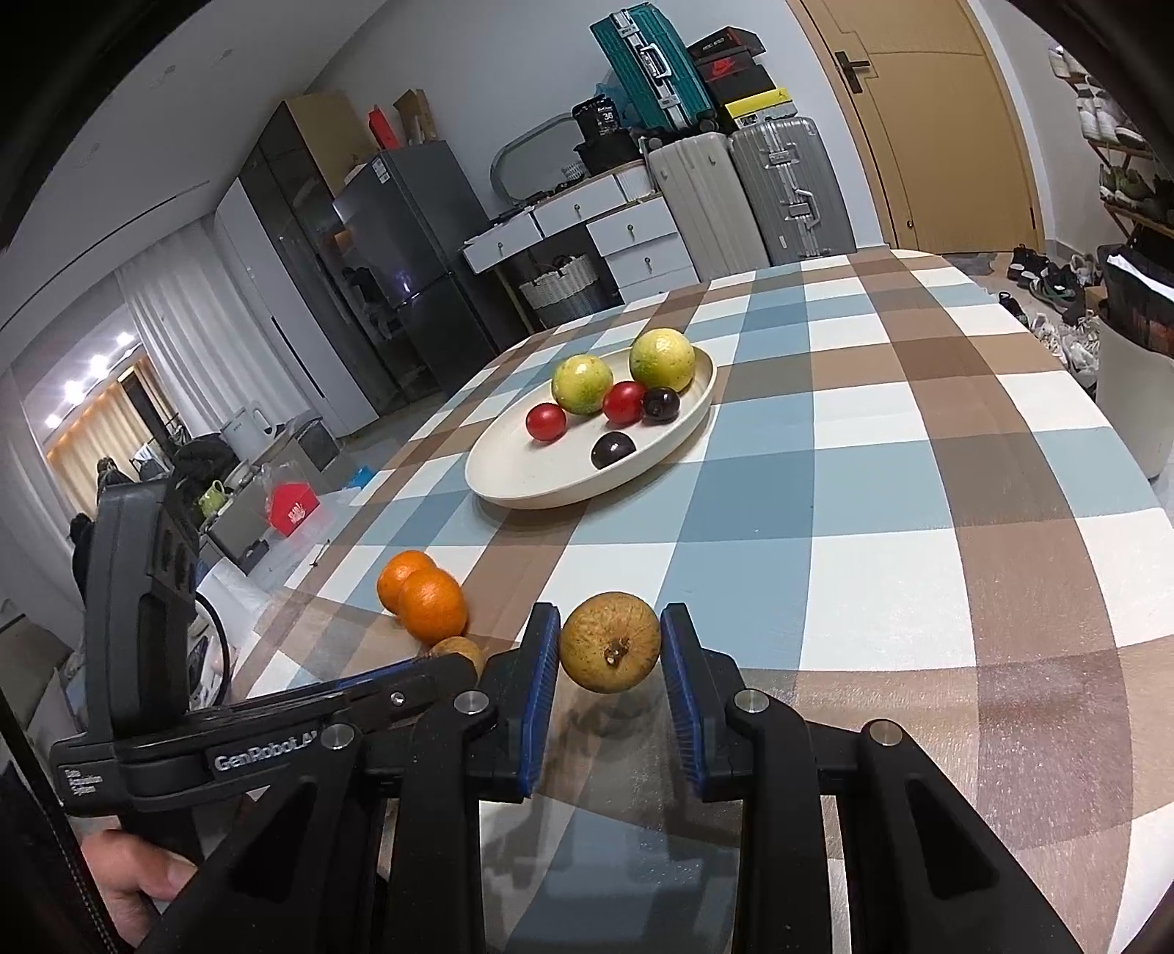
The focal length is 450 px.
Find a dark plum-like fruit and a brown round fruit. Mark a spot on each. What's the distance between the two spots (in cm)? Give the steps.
Dark plum-like fruit: at (613, 445), depth ≈ 26.5 cm
Brown round fruit: at (609, 643), depth ≈ 11.1 cm
Gap across the image ≈ 7.2 cm
Depth gap = 26.5 - 11.1 = 15.4 cm
Straight-line distance = sqrt(gap across the image^2 + depth gap^2) = sqrt(7.2^2 + 15.4^2) = 17.0 cm
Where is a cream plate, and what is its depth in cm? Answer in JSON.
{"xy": [515, 472], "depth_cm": 33.9}
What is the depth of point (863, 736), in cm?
6.6
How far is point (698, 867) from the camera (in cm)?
10.2
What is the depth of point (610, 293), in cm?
192.2
